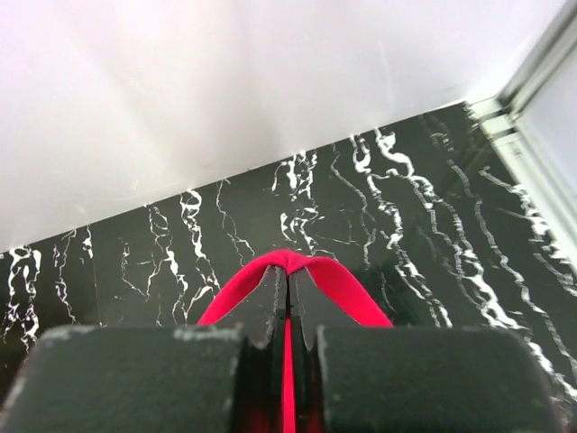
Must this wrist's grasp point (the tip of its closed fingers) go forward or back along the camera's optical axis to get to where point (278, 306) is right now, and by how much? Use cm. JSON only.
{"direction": "back", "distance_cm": 5.7}

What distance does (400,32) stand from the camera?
0.313 metres

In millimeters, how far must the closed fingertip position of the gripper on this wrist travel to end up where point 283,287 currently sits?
41

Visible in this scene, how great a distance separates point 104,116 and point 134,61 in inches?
2.45

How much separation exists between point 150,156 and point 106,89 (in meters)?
0.096

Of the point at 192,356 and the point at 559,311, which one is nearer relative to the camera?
the point at 192,356

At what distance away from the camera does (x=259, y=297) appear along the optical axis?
10.0 cm

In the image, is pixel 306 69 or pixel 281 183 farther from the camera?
pixel 281 183

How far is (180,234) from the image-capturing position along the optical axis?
16.50 inches

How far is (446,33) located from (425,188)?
0.163m

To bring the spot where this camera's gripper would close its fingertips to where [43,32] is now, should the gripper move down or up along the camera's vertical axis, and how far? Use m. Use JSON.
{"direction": "up", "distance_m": 0.136}

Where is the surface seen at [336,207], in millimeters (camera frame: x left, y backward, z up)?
(-52, -416, 15)

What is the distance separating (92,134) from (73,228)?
0.588ft

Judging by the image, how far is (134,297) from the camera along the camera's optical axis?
396 mm

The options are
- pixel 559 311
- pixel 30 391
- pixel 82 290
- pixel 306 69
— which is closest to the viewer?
pixel 30 391

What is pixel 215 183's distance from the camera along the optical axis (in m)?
0.440

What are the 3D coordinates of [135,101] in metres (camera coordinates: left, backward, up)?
(0.128, -0.288, 0.097)

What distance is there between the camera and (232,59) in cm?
28.2

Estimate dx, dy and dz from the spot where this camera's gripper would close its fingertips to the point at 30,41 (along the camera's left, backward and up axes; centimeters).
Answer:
(16.2, -6.9, 13.1)

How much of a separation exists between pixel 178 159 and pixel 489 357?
1.242ft

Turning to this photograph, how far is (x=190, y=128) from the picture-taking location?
33.9cm

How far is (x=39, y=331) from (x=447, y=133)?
0.535 metres

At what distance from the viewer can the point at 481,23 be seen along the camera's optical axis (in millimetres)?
336

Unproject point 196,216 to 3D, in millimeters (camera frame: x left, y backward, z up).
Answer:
(116, -426, 5)

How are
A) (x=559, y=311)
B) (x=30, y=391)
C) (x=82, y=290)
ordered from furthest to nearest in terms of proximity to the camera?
1. (x=82, y=290)
2. (x=559, y=311)
3. (x=30, y=391)

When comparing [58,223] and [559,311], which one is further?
[58,223]

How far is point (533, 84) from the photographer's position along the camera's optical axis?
426mm
